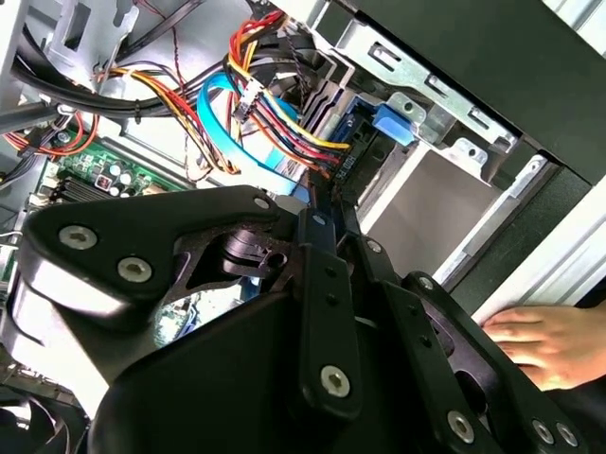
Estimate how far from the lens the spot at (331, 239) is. 0.11 m.
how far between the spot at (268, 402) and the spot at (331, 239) 0.06 m.
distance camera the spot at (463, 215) 0.20 m.
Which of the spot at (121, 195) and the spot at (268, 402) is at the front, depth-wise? The spot at (268, 402).
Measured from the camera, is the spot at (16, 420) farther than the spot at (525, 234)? Yes.
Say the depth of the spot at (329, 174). 0.16 m.
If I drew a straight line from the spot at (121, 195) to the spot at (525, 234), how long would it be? 0.27 m.
